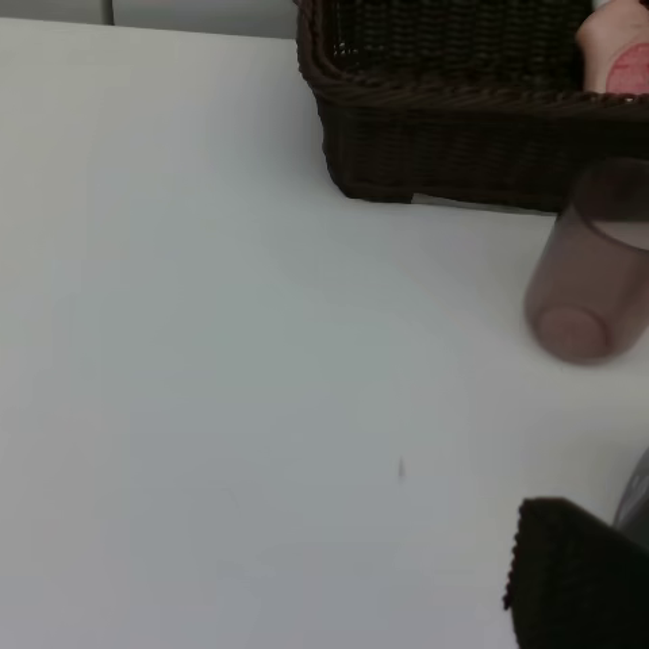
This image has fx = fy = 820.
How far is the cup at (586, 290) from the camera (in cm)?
44.8
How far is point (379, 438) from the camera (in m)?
0.43
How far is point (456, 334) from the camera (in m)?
0.47
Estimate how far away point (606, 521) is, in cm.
40.1
